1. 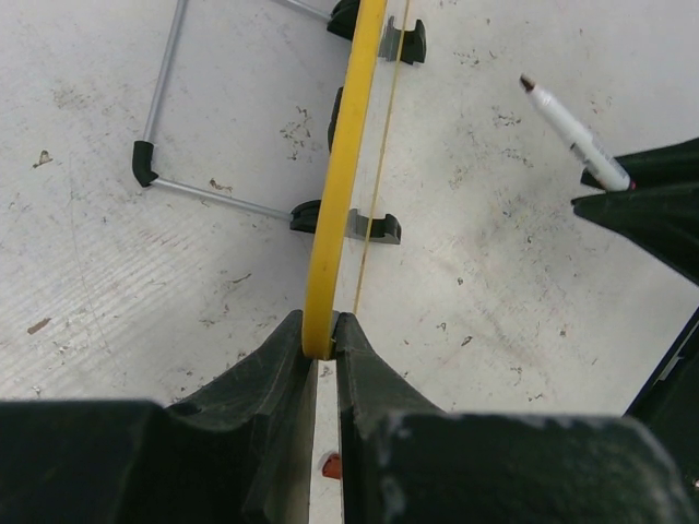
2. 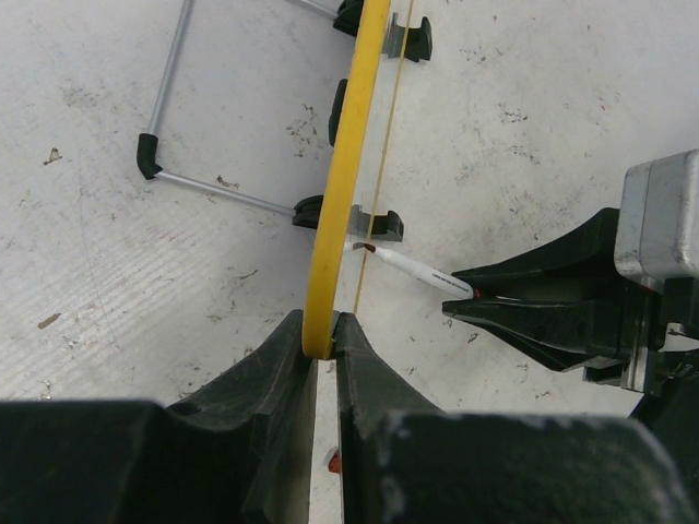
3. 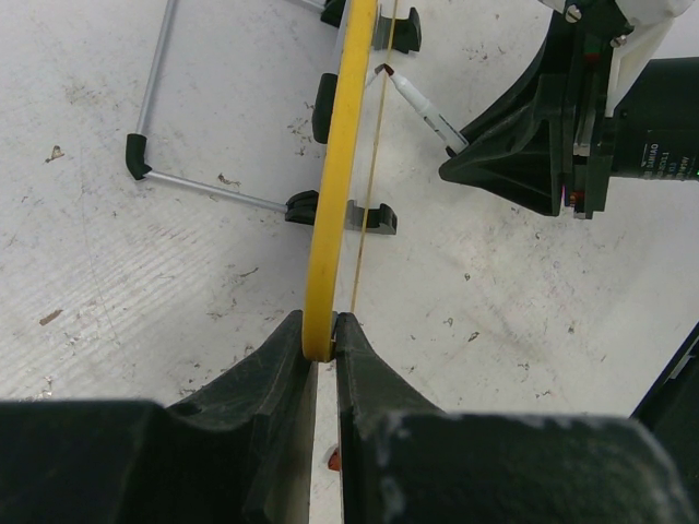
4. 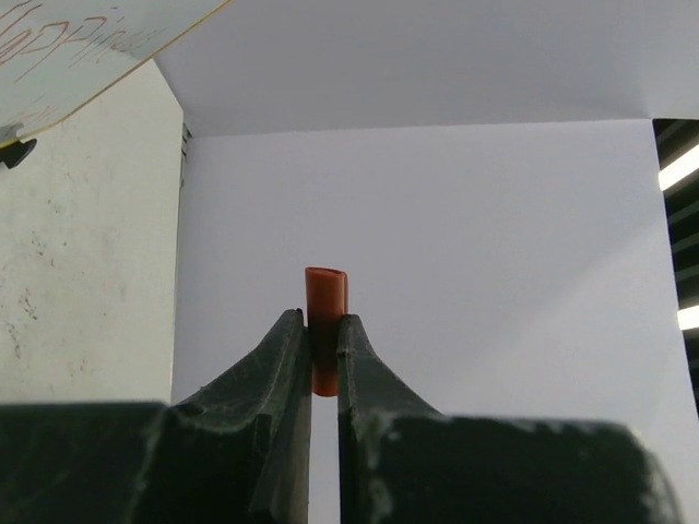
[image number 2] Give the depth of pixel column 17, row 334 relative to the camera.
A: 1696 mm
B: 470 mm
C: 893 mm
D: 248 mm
D: 248 mm
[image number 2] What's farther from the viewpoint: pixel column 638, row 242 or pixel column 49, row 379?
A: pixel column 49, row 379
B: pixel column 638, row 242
A: pixel column 49, row 379
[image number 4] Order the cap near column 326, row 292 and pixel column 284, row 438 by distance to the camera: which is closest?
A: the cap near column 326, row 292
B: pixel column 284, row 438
B: pixel column 284, row 438
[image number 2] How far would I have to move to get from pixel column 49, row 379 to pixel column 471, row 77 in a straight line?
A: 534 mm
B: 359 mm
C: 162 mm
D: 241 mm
B: 359 mm
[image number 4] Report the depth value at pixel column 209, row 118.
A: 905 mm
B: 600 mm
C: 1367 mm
A: 905 mm
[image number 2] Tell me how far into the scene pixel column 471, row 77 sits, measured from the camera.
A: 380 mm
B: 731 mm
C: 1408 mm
A: 380 mm
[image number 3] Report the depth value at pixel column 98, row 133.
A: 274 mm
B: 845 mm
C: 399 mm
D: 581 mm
A: 274 mm
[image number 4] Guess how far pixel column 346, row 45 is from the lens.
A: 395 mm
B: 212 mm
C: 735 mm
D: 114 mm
C: 735 mm
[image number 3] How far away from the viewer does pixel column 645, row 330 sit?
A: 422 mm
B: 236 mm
A: 422 mm
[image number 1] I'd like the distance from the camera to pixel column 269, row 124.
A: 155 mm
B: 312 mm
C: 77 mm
B: 312 mm
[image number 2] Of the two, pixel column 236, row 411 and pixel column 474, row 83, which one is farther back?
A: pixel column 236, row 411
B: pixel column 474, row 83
B: pixel column 474, row 83
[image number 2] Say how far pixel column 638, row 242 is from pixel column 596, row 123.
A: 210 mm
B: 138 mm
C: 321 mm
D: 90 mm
C: 321 mm
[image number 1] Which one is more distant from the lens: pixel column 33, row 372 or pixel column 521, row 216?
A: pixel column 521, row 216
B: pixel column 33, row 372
A: pixel column 521, row 216
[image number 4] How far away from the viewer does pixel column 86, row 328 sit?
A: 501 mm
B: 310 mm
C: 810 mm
A: 501 mm
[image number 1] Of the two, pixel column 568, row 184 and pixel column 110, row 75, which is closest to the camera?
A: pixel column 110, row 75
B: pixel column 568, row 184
A: pixel column 110, row 75
